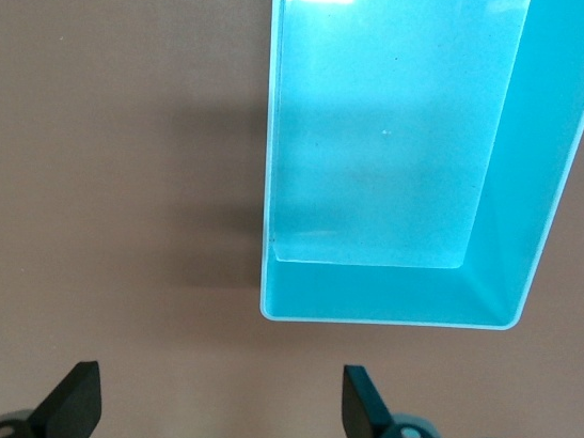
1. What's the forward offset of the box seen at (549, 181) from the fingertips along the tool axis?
7.3 in
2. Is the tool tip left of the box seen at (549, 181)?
Yes
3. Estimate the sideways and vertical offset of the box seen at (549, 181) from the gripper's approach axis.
10.2 in to the right, 3.0 in up
